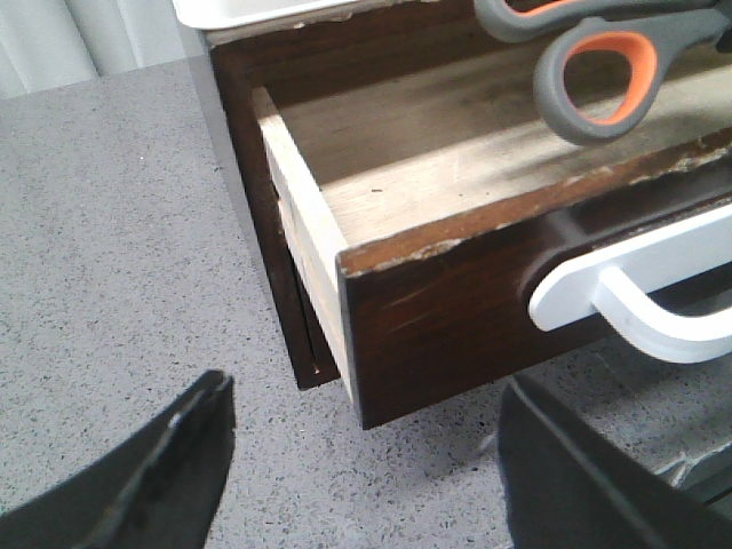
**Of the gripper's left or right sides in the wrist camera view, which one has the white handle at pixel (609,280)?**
right

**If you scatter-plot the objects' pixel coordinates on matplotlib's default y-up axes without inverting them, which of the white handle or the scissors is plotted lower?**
the scissors

